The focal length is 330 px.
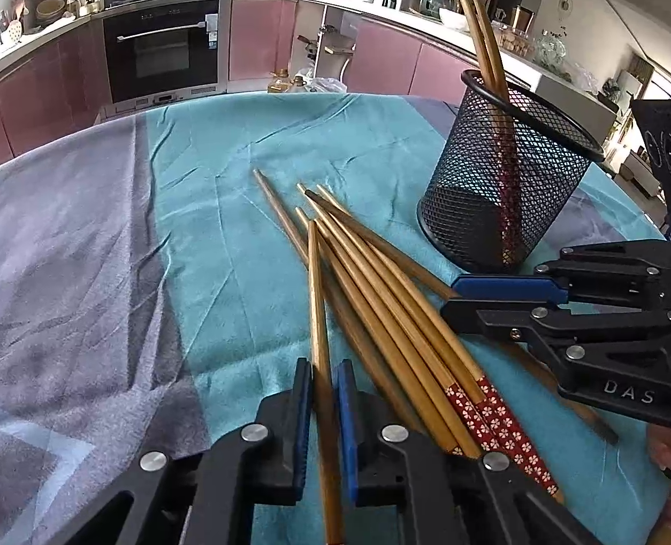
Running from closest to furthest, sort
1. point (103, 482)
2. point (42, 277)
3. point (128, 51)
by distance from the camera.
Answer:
point (103, 482) → point (42, 277) → point (128, 51)

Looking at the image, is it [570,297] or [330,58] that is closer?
[570,297]

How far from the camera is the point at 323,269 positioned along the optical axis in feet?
0.471

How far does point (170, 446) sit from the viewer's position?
86mm

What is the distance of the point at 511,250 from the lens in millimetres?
153

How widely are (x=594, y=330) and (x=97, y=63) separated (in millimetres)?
2271

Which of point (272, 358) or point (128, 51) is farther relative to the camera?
point (128, 51)

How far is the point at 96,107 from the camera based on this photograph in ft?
4.756

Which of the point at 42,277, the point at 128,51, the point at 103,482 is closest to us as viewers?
the point at 103,482

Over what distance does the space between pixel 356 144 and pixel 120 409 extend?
21.6 centimetres

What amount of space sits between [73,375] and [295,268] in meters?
0.105

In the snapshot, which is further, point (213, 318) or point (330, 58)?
point (330, 58)

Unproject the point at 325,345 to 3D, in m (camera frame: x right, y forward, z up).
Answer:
(-0.004, 0.118, -0.027)

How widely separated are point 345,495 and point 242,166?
177mm

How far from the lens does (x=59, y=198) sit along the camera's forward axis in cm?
14.3

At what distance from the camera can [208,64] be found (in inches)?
65.97

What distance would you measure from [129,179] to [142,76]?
2.080 meters

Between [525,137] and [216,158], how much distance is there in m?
0.170

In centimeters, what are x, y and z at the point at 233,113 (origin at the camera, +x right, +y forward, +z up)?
(-7.6, 22.0, 12.2)

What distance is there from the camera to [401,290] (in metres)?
0.140

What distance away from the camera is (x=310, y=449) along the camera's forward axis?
96 millimetres

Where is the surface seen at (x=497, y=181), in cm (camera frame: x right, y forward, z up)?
(7.4, 13.3, 4.2)

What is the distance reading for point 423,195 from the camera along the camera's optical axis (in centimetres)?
19.9
